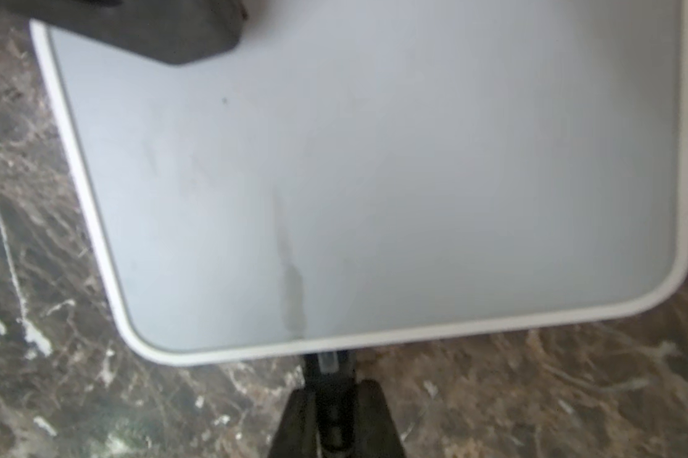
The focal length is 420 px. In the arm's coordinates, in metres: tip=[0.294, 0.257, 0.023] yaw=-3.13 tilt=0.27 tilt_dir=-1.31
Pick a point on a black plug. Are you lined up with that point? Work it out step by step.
Black plug: pixel (331, 400)
Going straight down, the gripper lands at: (332, 405)
Gap right in the picture: about 0.000 m
Gap up in the picture: about 0.004 m
Picture right, in the arm's axes = (cos(yaw), sin(yaw)) = (cos(-3.13), sin(-3.13)) = (-1.000, -0.012)
Picture up, in the arm's axes = (-sin(yaw), cos(yaw)) = (0.012, -1.000)
Move = gap right * picture right + gap up * picture up = 0.000 * (-1.000, -0.012) + 0.004 * (0.012, -1.000) = (0.000, -0.004) m
New position = tip + move = (0.294, 0.257) + (0.000, -0.004) = (0.294, 0.253) m
Distance to move = sqrt(0.000^2 + (-0.004)^2) = 0.004 m
Lined up (within 0.02 m)? 0.004 < 0.02, so yes
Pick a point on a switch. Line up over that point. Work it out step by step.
Switch: pixel (384, 109)
Going straight down, the gripper lands at: (332, 405)
Gap right in the picture: about 0.010 m
Gap up in the picture: about 0.064 m
Picture right, in the arm's axes = (cos(yaw), sin(yaw)) = (cos(-3.13), sin(-3.13)) = (-1.000, -0.012)
Picture up, in the arm's axes = (-sin(yaw), cos(yaw)) = (0.012, -1.000)
Move = gap right * picture right + gap up * picture up = 0.010 * (-1.000, -0.012) + 0.064 * (0.012, -1.000) = (-0.009, -0.064) m
New position = tip + move = (0.294, 0.257) + (-0.009, -0.064) = (0.285, 0.193) m
Distance to move = sqrt((-0.009)^2 + (-0.064)^2) = 0.065 m
Lined up already (within 0.02 m)? 0.065 >= 0.02, so no
